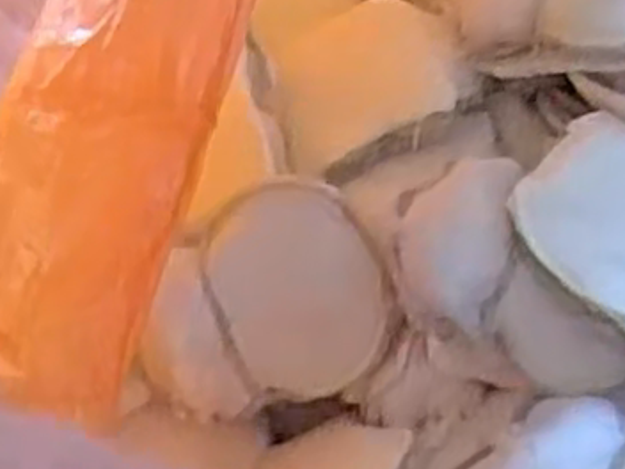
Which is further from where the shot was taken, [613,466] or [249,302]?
[249,302]

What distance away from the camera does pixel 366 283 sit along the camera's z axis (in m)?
0.742

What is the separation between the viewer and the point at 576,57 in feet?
2.508

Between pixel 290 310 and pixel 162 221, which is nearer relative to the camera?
pixel 162 221

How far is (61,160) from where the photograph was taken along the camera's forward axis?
58.0cm

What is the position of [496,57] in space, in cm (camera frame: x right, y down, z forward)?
(12.0, -11.6, 79.9)

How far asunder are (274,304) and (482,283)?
132mm

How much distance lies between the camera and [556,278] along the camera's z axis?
0.706m

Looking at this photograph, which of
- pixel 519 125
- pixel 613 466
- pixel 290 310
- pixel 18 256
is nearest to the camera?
pixel 18 256

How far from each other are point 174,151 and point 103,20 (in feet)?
0.246

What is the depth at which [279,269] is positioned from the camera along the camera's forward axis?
2.480 ft

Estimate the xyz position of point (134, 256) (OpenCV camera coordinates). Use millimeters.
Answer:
(-93, 12, 619)

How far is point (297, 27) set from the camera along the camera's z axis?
0.890m

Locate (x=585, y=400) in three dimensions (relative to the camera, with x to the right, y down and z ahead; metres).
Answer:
(0.160, 0.098, 0.723)

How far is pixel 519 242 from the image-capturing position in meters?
0.715

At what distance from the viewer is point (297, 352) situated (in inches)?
30.12

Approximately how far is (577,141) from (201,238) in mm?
240

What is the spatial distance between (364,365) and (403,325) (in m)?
0.036

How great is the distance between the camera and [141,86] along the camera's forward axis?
0.607 meters

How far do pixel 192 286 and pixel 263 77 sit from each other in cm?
16.0

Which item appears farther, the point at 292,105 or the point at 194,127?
the point at 292,105

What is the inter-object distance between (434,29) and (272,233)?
198mm

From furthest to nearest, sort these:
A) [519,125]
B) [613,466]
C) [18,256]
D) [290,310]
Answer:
[519,125] > [290,310] > [613,466] > [18,256]
